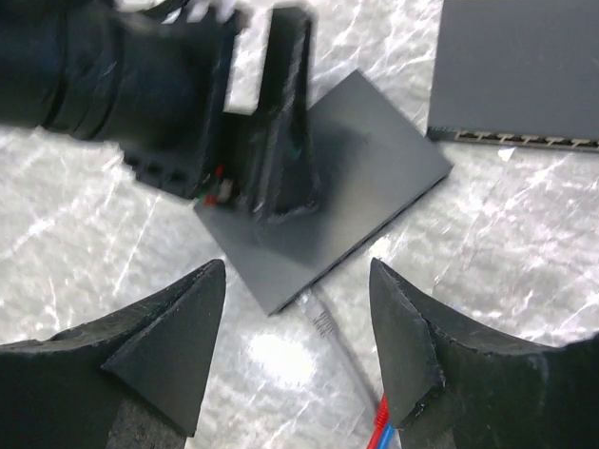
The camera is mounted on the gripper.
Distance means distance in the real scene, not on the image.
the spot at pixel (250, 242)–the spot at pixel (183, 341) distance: 16 centimeters
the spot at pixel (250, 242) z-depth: 26 centimeters
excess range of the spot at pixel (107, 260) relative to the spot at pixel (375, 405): 7 centimeters
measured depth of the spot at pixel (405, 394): 9 centimeters
